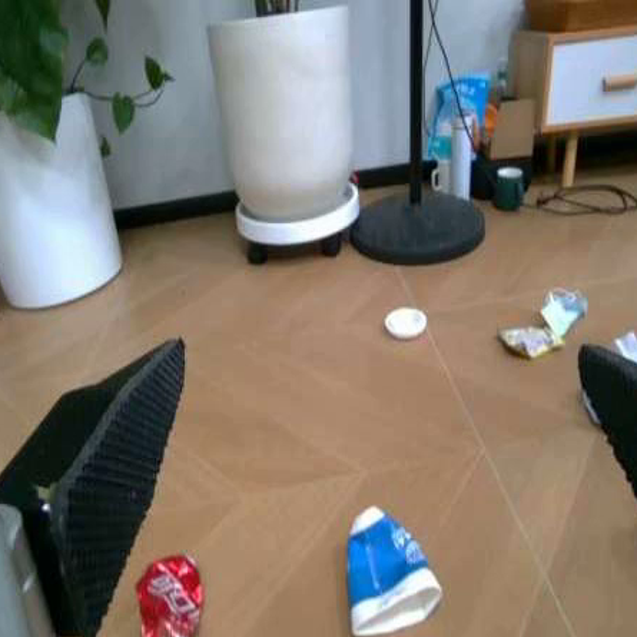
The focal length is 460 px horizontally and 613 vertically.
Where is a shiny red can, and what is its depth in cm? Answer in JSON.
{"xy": [169, 587], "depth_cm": 58.7}
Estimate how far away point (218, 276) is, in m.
1.377
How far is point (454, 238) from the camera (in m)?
1.319
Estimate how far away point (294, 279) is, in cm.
131.6
